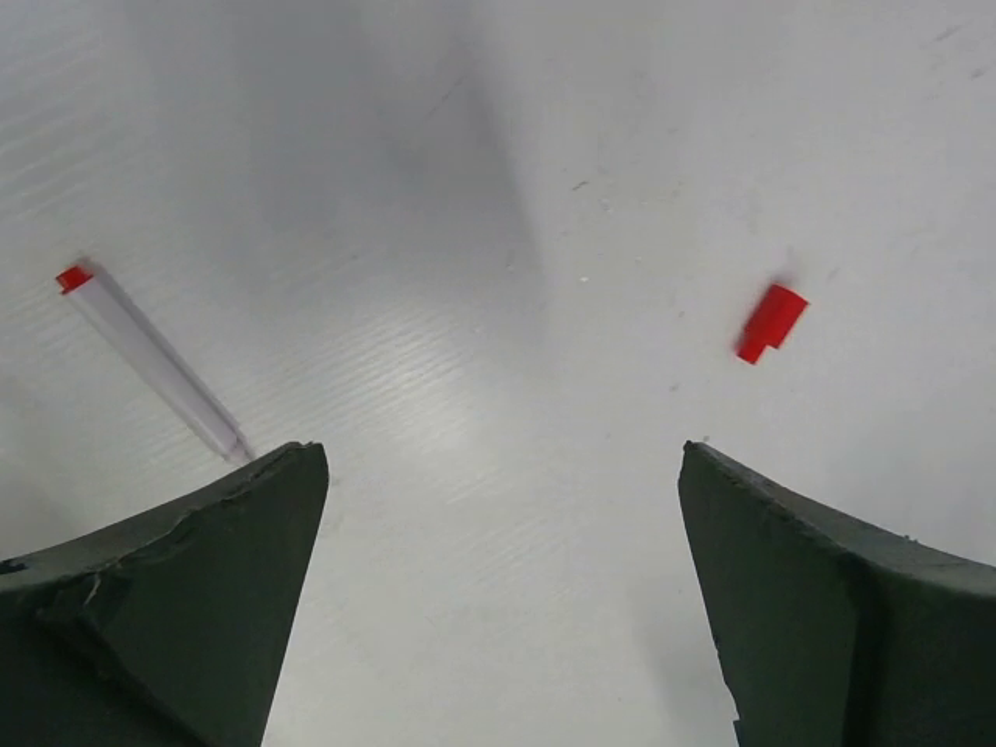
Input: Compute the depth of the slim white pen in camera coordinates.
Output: 18.1cm.
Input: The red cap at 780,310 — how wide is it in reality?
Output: 1.6cm.
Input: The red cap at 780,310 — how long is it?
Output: 3.3cm.
